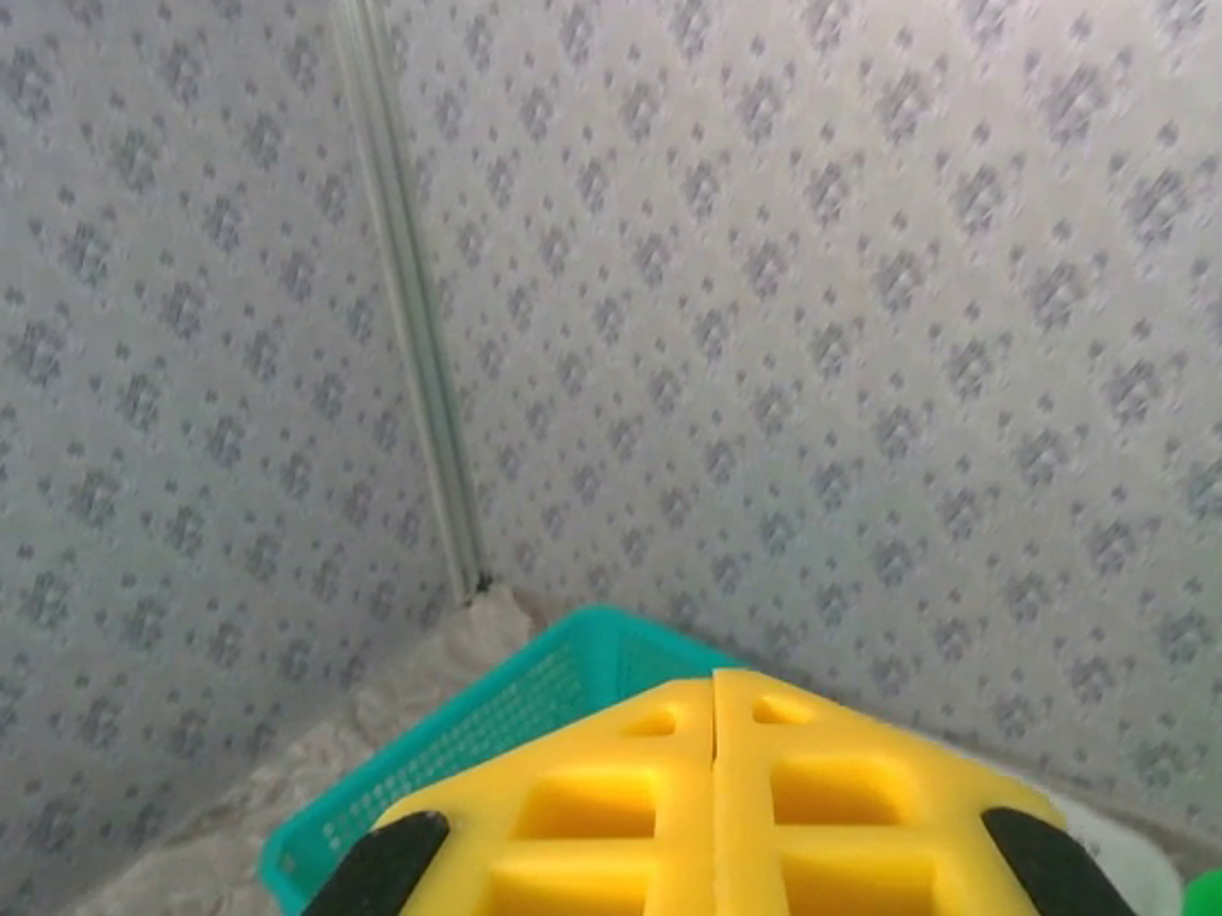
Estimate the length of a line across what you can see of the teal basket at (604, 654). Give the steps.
Real size ≈ 35.6 cm
Edge pixels: (260, 863), (670, 630)
Apparent size = √((670 − 260)² + (863 − 630)²) = 472 px
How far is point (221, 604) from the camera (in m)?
0.817
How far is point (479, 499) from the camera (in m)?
1.047
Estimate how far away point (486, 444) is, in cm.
100.1
